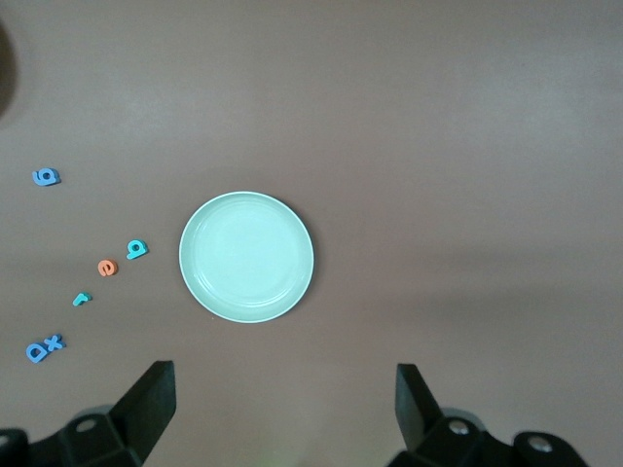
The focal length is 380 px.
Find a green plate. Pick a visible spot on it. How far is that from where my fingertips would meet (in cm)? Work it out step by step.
Where the fingertips would meet: pixel (289, 372), depth ≈ 16.4 cm
Green plate: pixel (247, 256), depth ≈ 57.5 cm
Ahead = object depth − fingertip depth = 57.5 − 16.4 = 41.1 cm
Right of the fingertips ≈ -9.0 cm
Down from the fingertips ≈ -2.7 cm
Total distance = √(ahead² + right² + down²) = √(41.1² + (-9.0)² + (-2.7)²) = 42.2 cm
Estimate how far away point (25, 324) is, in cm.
61.3
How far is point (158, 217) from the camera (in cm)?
57.2
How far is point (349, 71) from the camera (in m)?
0.53
